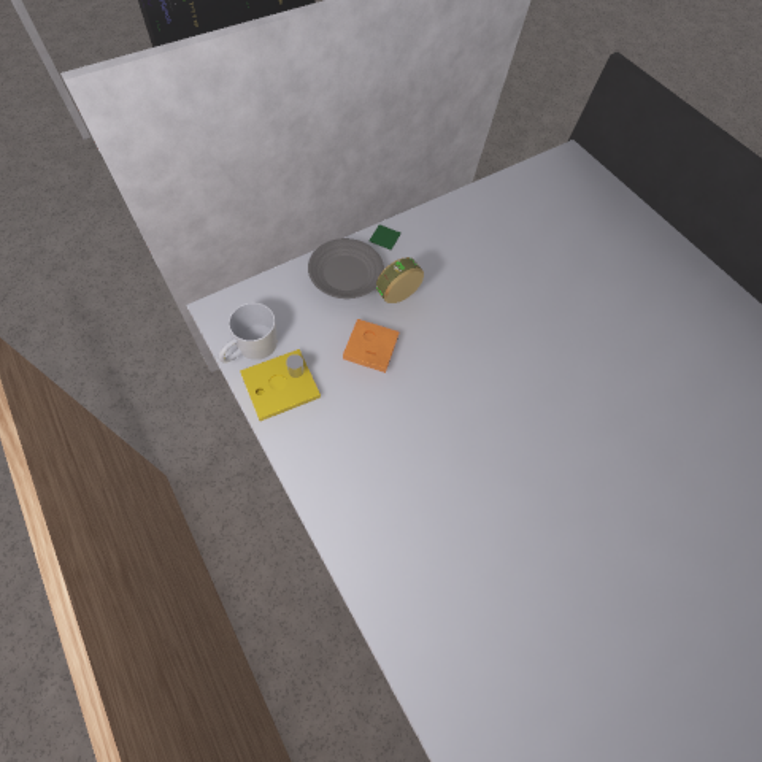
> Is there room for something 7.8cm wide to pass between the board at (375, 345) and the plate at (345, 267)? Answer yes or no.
no
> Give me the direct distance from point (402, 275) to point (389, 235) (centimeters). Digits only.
18.0
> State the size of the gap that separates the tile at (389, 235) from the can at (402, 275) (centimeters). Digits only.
8.2
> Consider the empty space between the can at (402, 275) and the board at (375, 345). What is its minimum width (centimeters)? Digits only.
4.8
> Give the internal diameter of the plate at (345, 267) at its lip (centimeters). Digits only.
13.4
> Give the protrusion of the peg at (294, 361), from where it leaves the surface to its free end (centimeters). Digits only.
3.2
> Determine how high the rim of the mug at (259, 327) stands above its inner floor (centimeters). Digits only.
6.0
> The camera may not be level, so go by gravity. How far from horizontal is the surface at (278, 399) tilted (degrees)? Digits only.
1
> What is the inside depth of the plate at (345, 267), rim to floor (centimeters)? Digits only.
1.5
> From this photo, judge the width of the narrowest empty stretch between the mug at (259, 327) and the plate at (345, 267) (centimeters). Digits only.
11.1
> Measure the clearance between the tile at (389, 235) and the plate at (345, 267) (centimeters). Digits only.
2.7
